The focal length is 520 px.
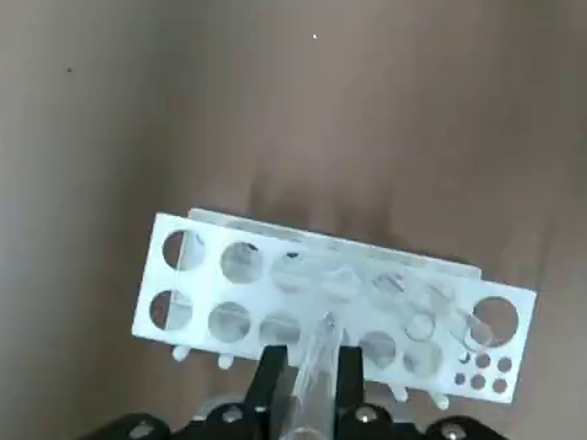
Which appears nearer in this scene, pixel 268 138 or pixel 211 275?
pixel 211 275

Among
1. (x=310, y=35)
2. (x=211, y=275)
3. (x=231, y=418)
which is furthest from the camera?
(x=310, y=35)

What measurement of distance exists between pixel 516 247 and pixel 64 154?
34.5cm

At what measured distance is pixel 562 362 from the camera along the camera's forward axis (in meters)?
0.40

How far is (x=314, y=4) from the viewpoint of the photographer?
37.9 centimetres

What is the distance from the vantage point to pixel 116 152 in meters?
0.39

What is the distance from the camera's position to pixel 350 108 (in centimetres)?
38.4

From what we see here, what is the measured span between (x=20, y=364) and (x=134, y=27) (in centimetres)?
25.7

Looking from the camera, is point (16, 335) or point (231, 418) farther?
point (16, 335)

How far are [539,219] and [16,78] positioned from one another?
401 mm

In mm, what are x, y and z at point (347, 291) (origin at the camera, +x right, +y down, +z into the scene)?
(31, 40, 293)

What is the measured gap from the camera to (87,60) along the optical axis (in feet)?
1.25

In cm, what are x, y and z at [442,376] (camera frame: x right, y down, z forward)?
(8.7, 9.2, 29.7)

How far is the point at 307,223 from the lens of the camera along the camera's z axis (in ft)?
1.27

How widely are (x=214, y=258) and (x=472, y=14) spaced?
26.8 cm

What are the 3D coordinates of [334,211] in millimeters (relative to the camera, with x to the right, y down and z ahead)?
(31, -7, 388)

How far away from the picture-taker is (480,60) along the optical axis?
0.38 metres

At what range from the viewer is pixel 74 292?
39.1cm

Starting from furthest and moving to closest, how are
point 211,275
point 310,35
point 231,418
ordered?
point 310,35 > point 211,275 > point 231,418

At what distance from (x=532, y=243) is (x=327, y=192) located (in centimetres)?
16.6

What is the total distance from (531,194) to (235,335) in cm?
25.1

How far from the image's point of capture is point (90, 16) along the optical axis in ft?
1.25

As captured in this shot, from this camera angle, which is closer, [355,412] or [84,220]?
[355,412]
